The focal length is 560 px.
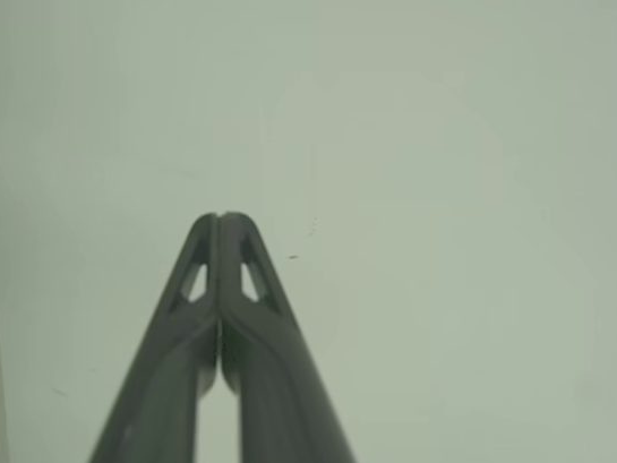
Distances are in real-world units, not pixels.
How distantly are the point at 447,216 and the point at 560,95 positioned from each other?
14.2 centimetres

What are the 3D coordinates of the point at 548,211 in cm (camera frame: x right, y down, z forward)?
(21.7, -2.1, 55.1)

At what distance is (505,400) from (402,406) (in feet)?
0.351

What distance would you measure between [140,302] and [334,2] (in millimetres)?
344

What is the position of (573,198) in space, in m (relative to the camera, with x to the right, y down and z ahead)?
(0.237, -0.032, 0.545)

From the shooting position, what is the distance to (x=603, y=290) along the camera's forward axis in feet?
1.947

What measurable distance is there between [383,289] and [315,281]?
6.9 cm

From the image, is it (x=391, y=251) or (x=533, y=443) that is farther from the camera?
(x=533, y=443)

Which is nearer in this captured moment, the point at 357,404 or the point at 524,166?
the point at 524,166

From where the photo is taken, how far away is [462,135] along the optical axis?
20.40 inches

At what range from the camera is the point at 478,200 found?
54.4 centimetres

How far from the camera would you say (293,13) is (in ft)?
1.493

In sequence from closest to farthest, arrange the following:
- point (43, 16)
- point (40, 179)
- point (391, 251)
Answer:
point (43, 16) < point (40, 179) < point (391, 251)

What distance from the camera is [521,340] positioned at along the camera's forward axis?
61.5 centimetres

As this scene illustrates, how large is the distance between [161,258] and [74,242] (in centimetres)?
8.8

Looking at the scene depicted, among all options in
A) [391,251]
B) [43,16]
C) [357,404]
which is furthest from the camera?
[357,404]

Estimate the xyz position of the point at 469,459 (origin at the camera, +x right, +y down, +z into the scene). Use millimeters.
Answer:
(176, 253, 685)

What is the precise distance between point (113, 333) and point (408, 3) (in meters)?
0.430

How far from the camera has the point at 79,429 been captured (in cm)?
63.2

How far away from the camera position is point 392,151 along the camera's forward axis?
1.707 feet

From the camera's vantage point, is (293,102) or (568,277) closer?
(293,102)

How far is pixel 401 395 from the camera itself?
2.102 feet

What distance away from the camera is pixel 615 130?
0.519m
